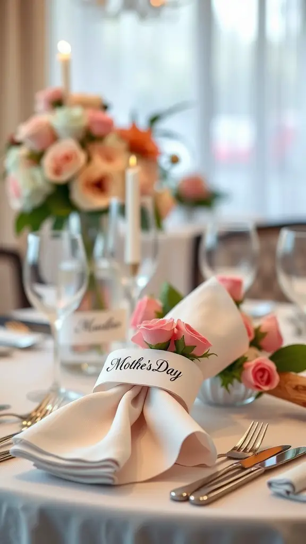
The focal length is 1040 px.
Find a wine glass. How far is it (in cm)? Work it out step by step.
Location: (56, 285)
Edges: (54, 230), (64, 399)
Apparent span = sqrt((64 - 54)**2 + (399 - 230)**2) = 169 px
Physical span ~ 19.9 cm
Distance = focal length * physical span / apparent span = 1040 * 19.9 / 169 = 122.5 cm
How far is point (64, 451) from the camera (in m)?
0.960
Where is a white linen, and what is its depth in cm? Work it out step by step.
Location: (138, 412)
Edges: (60, 476), (243, 325)
Apparent span = sqrt((243 - 60)**2 + (476 - 325)**2) = 237 px
Physical span ~ 22.5 cm
Distance = focal length * physical span / apparent span = 1040 * 22.5 / 237 = 98.7 cm
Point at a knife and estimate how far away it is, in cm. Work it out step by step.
Location: (243, 462)
Edges: (170, 498), (289, 445)
Apparent span = sqrt((289 - 170)**2 + (498 - 445)**2) = 130 px
Physical span ~ 12.0 cm
Distance = focal length * physical span / apparent span = 1040 * 12.0 / 130 = 96.0 cm
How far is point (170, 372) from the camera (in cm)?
101.7
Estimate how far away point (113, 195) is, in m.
1.452
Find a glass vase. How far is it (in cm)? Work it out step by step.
Location: (95, 303)
Edges: (91, 374), (101, 218)
Apparent span = sqrt((101 - 91)**2 + (374 - 218)**2) = 156 px
Physical span ~ 21.1 cm
Distance = focal length * physical span / apparent span = 1040 * 21.1 / 156 = 140.7 cm
